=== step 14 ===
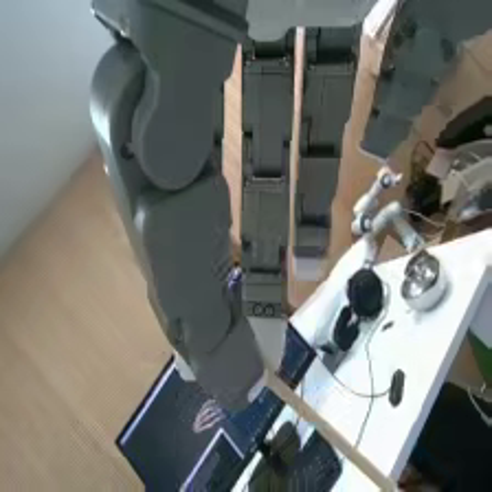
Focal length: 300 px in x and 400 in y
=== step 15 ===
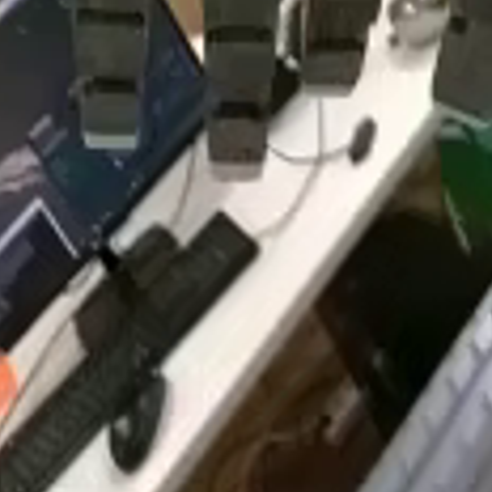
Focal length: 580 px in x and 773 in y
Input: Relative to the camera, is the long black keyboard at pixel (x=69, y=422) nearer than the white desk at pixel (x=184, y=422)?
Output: No.
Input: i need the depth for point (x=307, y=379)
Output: Approx. 1.81m.
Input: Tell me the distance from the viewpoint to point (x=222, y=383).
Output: Approx. 0.65m.
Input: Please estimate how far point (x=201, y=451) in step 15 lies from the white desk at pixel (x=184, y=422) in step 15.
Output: Approx. 0.04m.
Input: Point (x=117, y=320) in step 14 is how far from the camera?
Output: Approx. 2.51m.
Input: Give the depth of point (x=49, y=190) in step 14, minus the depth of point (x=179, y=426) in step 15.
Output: 1.82m.
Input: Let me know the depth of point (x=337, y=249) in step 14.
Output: Approx. 2.71m.
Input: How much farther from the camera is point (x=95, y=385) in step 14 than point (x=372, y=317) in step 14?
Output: Approx. 1.49m.
